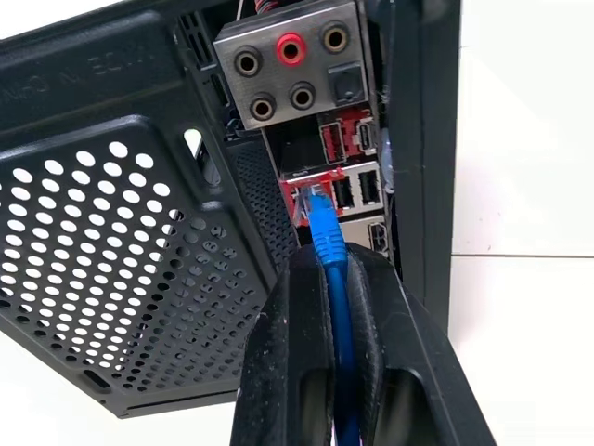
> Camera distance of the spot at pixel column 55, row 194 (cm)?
11.3 cm
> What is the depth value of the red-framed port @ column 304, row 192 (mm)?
119 mm
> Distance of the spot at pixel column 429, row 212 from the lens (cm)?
12.6 cm
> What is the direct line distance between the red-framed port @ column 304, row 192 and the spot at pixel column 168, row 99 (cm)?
4.9 cm
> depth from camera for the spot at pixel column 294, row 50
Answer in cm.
9.5 cm
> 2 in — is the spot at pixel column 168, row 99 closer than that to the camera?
no
